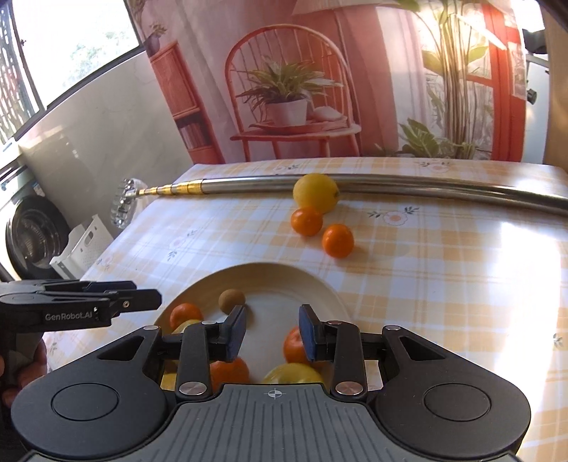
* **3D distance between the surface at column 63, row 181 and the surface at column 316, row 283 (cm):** 154.6
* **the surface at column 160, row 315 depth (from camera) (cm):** 25.3
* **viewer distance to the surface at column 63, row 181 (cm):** 111.7
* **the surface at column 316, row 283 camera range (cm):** 23.8
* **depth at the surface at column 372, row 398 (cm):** 5.4
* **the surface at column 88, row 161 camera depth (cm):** 112.7
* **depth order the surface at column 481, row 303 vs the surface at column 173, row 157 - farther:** surface at column 173, row 157
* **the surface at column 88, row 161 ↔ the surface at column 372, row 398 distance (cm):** 155.5
